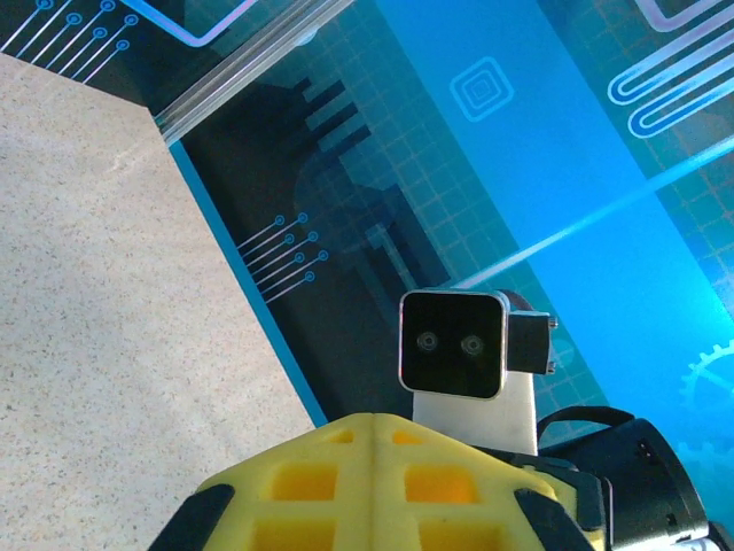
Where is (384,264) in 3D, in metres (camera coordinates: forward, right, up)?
(0.723, 0.029, 0.017)

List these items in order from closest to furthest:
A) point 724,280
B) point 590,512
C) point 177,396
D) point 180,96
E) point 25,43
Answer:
point 590,512
point 177,396
point 25,43
point 724,280
point 180,96

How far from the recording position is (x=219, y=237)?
76.8 centimetres

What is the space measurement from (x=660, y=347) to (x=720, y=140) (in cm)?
28.7

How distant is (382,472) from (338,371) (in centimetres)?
70.3

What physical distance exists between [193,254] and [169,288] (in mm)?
95

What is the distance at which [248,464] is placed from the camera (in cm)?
7.0

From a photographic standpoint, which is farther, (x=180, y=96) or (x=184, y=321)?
(x=180, y=96)

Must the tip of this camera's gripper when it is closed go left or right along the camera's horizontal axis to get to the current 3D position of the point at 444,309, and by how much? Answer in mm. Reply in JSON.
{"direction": "right", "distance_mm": 30}

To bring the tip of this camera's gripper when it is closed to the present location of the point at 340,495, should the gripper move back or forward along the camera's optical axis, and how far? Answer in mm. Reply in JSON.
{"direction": "back", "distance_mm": 31}

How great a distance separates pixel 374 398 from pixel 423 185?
14.02 inches

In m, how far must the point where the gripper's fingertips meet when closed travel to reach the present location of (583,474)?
0.088

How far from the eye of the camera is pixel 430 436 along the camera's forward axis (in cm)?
7.9

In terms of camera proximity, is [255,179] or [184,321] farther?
[255,179]

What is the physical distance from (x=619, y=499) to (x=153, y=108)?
2.742ft

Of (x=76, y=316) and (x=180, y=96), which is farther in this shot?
(x=180, y=96)

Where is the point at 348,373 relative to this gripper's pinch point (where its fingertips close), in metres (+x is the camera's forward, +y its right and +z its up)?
(0.658, -0.033, -0.132)

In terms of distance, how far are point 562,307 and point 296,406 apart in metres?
0.427

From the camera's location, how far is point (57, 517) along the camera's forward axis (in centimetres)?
33.8

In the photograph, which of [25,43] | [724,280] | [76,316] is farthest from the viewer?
[724,280]

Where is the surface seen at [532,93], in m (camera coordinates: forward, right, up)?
(0.646, 0.241, 0.264)

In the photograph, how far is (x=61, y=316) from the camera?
1.389 feet

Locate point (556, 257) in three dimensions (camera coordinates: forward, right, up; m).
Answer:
(0.651, 0.278, 0.025)

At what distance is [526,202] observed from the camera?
2.158ft

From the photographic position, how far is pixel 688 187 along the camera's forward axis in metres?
0.599

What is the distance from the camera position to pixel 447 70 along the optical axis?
678mm

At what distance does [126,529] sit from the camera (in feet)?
1.234
